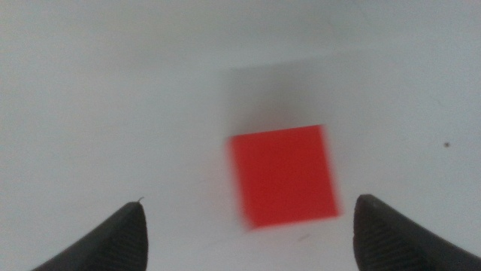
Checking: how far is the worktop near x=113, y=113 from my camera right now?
22.3 centimeters.

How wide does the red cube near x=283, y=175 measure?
5.2 centimeters.

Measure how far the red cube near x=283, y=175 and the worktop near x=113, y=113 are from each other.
11.9 centimeters.

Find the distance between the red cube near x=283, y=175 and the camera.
18.6 centimeters.

